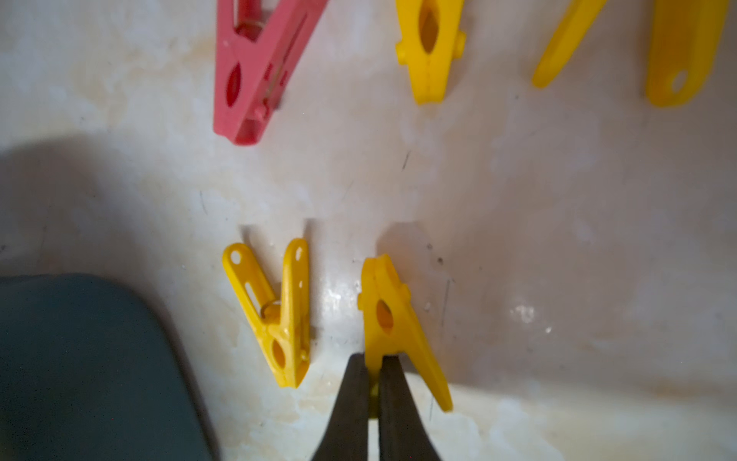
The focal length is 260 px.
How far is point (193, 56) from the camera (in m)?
0.090
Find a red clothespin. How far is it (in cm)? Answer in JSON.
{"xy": [259, 50], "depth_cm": 7.3}
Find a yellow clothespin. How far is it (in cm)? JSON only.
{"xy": [433, 40], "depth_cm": 6.5}
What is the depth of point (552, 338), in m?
0.083
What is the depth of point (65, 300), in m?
0.098
